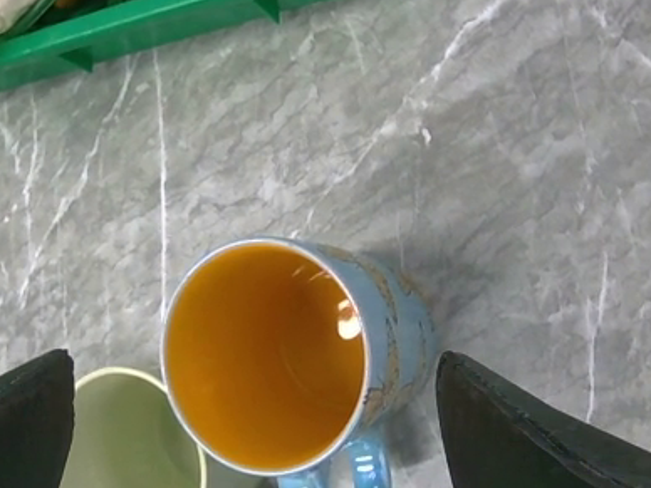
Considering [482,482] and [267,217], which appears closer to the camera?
[482,482]

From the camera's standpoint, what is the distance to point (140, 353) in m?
0.386

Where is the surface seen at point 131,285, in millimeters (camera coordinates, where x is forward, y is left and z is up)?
(390, 117, -25)

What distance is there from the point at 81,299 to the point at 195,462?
12.6 cm

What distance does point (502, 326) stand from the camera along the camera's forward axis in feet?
1.040

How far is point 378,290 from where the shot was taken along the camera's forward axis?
249mm

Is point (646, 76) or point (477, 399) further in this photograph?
point (646, 76)

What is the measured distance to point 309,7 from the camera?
0.360 meters

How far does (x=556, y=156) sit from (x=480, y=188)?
0.118 feet

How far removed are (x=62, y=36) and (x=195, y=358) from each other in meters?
0.194

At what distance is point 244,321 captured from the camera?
29.4cm

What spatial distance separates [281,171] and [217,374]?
5.28 inches

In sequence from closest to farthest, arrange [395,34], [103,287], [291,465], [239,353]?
[291,465]
[239,353]
[395,34]
[103,287]

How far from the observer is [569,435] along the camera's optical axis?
96mm

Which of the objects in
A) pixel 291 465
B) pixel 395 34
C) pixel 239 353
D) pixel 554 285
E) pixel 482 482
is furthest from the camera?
pixel 395 34

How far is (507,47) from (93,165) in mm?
248

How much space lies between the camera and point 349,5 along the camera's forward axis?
35.3cm

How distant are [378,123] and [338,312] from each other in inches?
3.90

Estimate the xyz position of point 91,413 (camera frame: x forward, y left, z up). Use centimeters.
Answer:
(31.2, 11.5, -8.3)

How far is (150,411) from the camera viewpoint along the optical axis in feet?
1.176

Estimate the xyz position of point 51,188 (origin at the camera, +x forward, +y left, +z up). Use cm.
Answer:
(41.6, 17.7, 3.6)

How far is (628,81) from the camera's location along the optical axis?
306mm

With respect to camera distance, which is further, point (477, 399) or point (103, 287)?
point (103, 287)
